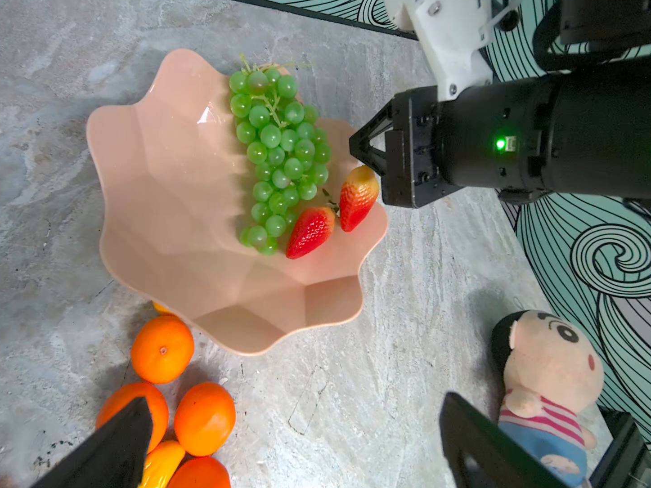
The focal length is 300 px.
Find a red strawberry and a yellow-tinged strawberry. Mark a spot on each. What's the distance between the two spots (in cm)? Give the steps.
Red strawberry: at (311, 231), depth ≈ 27.7 cm
Yellow-tinged strawberry: at (358, 196), depth ≈ 26.7 cm
Difference across the image ≈ 5.0 cm
Depth difference = 27.7 − 26.7 = 1.0 cm
Distance = √(difference across the image² + depth difference²) = √(5.0² + 1.0²) = 5.1 cm
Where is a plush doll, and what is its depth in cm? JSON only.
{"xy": [549, 378], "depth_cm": 32.6}
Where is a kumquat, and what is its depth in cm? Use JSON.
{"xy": [205, 419], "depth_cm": 20.9}
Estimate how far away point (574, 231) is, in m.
0.519
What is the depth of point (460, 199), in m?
0.485
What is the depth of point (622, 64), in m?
0.123
